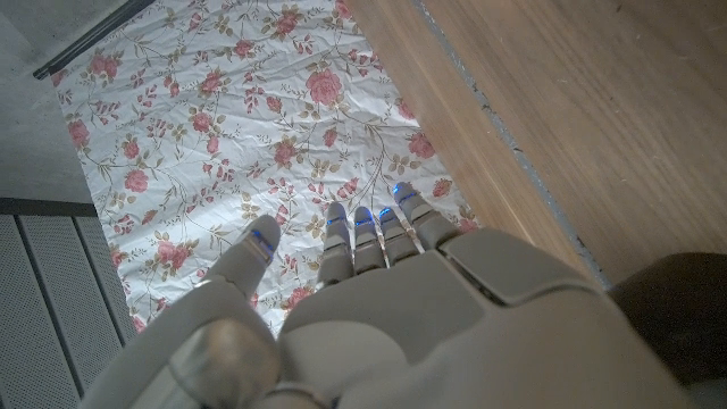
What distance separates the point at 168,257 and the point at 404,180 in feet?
1.984

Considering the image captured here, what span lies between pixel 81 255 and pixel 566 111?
1.838 meters

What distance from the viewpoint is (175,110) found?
677 millimetres

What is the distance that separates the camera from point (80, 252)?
4.029ft

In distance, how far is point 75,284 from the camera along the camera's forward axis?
1150mm

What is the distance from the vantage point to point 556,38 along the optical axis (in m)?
0.181

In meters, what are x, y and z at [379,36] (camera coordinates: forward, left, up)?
(0.511, -0.045, 0.320)

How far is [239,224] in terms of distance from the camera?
61.5cm

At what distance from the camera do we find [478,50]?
263 millimetres

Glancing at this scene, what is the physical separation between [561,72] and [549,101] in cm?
2.8

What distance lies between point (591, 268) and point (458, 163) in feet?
0.820

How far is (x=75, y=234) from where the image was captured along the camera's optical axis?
4.137 ft

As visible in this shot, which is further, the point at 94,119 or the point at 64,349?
the point at 64,349

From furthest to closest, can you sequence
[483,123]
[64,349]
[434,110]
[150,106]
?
1. [64,349]
2. [150,106]
3. [434,110]
4. [483,123]

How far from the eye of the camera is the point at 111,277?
1.278 m

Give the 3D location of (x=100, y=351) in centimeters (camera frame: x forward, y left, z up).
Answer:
(110.2, 111.3, -56.2)

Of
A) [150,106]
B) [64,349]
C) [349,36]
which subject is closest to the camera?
[349,36]

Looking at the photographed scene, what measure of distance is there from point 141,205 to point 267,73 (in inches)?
18.07

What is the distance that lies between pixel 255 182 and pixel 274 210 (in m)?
0.081

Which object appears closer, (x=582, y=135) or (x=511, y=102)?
(x=582, y=135)

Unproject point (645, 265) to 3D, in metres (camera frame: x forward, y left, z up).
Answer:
(0.210, -0.237, -0.042)

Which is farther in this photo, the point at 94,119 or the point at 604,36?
the point at 94,119

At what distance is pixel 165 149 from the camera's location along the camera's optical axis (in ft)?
2.173
